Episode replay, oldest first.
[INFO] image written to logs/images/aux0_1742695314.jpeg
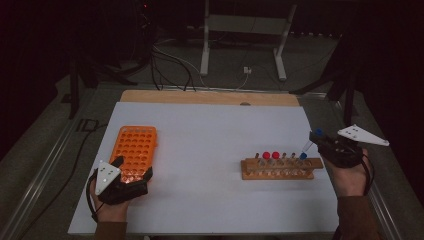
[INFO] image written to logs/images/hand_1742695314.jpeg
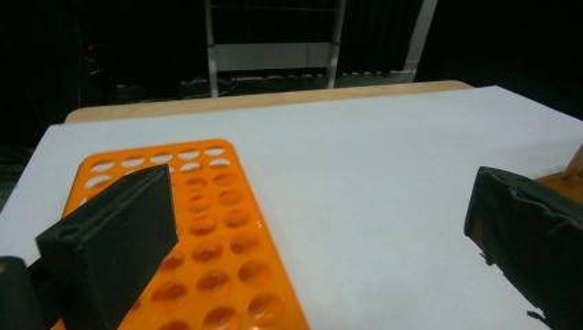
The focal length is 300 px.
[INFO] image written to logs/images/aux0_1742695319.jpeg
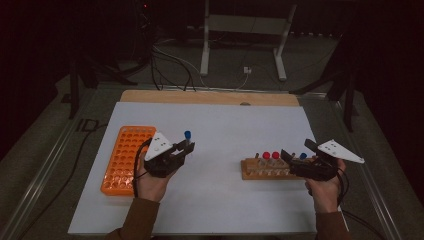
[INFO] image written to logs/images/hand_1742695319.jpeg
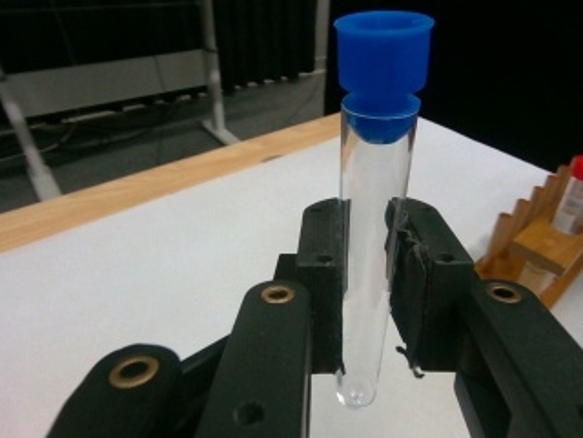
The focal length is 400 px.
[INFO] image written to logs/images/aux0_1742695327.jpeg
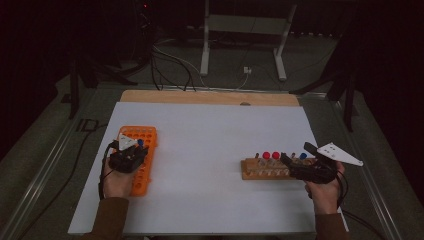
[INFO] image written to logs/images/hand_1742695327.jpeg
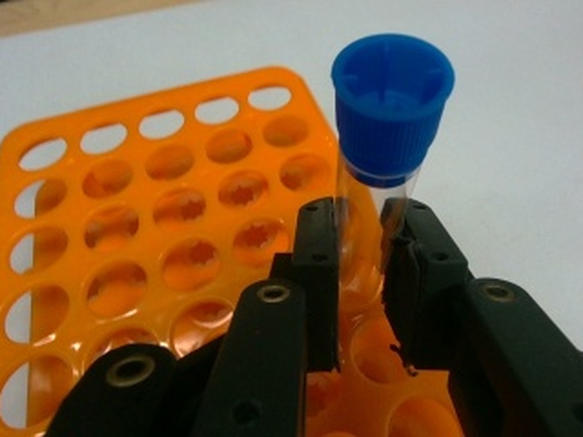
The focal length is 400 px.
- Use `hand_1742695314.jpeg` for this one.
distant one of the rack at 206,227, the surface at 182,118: The surface at 182,118.
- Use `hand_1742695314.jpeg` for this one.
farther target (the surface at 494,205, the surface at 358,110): The surface at 358,110.
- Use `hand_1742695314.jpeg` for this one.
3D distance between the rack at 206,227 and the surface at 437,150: 325 millimetres.
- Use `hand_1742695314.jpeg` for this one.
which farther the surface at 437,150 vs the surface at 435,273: The surface at 437,150.
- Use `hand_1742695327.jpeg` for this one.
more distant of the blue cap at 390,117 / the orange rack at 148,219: The orange rack.
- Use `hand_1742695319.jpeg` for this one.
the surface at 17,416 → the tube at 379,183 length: 278 millimetres.
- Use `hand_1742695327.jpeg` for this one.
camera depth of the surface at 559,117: 217 millimetres.
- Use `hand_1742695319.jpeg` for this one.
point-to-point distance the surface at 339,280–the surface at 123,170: 1765 millimetres.
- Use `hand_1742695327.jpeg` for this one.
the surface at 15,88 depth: 260 millimetres.
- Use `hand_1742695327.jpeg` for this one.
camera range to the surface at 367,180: 59 millimetres.
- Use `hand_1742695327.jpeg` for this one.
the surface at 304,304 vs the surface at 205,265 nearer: The surface at 304,304.
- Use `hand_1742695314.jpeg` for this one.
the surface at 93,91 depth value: 1337 millimetres.
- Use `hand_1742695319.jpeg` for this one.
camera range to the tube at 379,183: 68 millimetres.
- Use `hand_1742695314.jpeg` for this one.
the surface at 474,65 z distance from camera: 1252 millimetres.
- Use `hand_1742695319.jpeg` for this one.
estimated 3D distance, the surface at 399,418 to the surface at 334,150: 356 millimetres.
